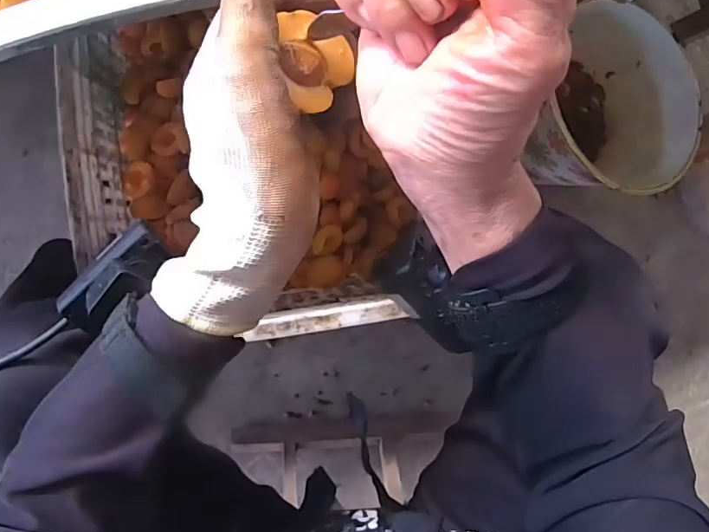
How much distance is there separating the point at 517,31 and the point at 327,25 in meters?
0.099

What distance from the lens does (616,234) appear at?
814mm

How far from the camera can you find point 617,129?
26.72 inches

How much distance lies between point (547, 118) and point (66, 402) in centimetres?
51.8

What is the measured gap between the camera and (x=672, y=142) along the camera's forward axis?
568 mm

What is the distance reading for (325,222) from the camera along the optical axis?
22.37 inches

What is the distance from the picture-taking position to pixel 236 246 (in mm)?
214

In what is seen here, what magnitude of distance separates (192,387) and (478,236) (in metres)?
0.145

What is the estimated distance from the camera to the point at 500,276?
0.214 metres

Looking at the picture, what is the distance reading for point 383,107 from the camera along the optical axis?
0.619ft

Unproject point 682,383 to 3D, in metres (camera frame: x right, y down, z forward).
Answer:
(0.610, 0.220, 0.836)

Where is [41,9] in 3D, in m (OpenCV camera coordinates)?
(-0.184, -0.152, 0.250)

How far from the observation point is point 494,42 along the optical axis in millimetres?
143

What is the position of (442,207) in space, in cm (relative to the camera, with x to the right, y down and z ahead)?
(3.4, -2.2, 20.1)

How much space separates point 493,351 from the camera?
0.785ft
